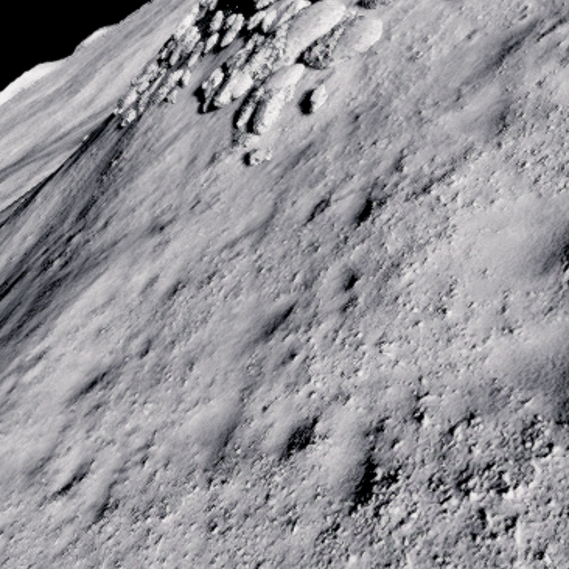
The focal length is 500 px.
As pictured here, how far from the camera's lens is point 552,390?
4707 millimetres

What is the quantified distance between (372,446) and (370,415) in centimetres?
37

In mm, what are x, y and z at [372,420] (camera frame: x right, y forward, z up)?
(966, 5527, -1514)

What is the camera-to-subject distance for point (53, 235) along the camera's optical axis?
17.7 meters

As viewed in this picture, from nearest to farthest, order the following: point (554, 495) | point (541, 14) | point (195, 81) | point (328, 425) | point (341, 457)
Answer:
1. point (554, 495)
2. point (341, 457)
3. point (328, 425)
4. point (541, 14)
5. point (195, 81)

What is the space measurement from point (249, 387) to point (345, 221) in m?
3.02

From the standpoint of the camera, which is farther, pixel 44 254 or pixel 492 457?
pixel 44 254

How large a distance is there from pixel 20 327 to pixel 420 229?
10989mm

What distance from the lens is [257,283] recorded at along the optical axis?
829 centimetres

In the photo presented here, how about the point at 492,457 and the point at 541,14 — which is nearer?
the point at 492,457

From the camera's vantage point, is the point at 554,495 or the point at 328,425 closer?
the point at 554,495

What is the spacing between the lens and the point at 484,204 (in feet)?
21.3

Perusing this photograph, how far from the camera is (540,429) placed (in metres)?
4.55

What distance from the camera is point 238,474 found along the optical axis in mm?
6041

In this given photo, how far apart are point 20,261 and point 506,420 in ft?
64.0

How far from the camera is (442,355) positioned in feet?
18.3

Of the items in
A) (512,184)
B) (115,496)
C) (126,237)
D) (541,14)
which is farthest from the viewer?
(126,237)

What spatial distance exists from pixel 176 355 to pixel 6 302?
10.7 m

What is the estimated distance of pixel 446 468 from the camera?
15.6ft

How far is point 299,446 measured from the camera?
583 centimetres

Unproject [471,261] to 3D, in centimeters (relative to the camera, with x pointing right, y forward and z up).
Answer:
(223, 609, 26)

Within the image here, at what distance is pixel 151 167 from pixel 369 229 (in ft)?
30.5

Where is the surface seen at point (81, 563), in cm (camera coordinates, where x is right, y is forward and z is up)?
(-277, 652, -380)
